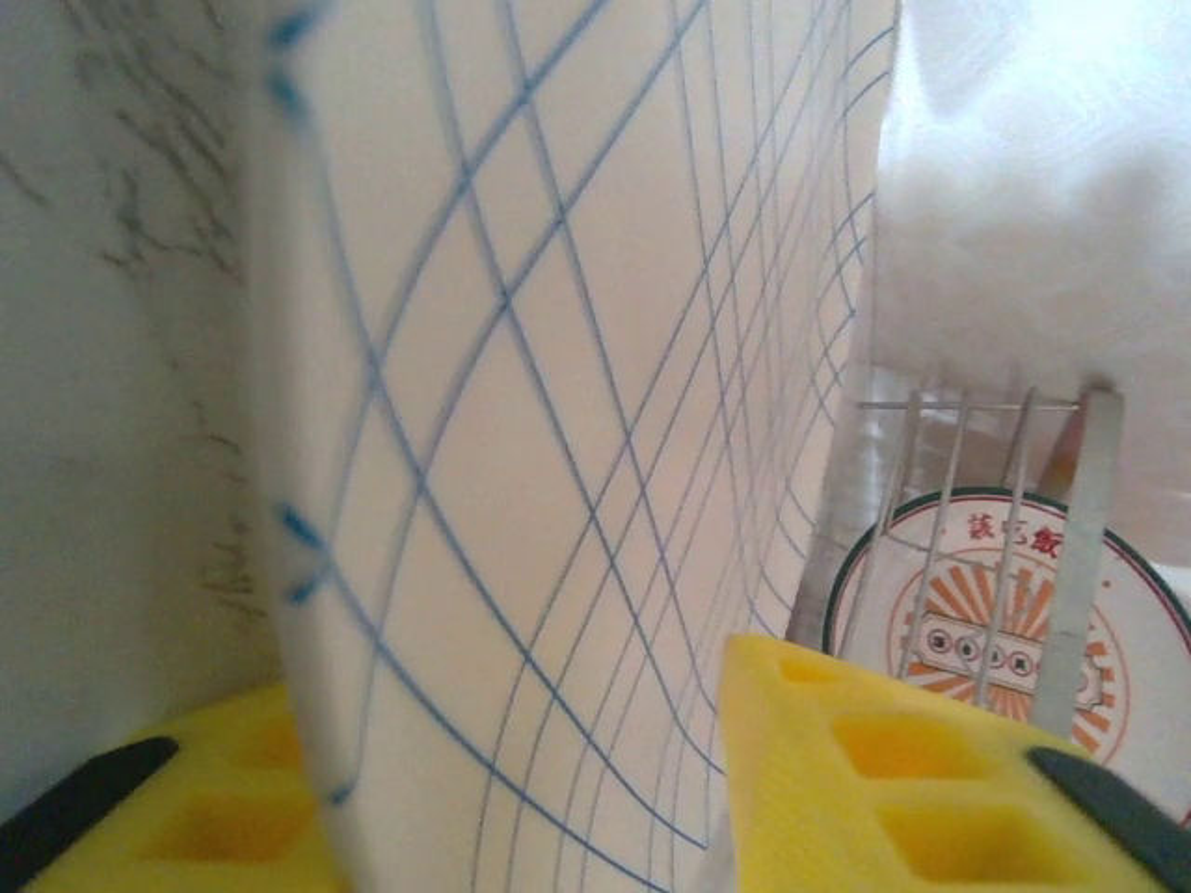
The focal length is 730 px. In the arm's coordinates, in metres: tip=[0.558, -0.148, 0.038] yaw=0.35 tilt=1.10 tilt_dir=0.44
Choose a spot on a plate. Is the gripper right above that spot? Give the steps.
Plate: at (1136, 689)
Where the gripper would land: (488, 628)
Gap right in the picture ≈ 0.279 m
Gap up in the picture ≈ -0.178 m
Picture right, in the arm's axes = (cos(yaw), sin(yaw)) = (cos(0.35), sin(0.35)) = (0.939, 0.343)
Picture up, in the arm's axes = (-sin(yaw), cos(yaw)) = (-0.343, 0.939)
Move = gap right × picture right + gap up × picture up = 0.279 × (0.939, 0.343) + (-0.178) × (-0.343, 0.939) = (0.323, -0.071) m
Goal = tip + move = (0.558, -0.148) + (0.323, -0.071) = (0.881, -0.219) m
Length of the move = √(0.323² + (-0.071)²) = 0.331 m
Lined up (within 0.02 m)? 0.331 ≥ 0.02, so no
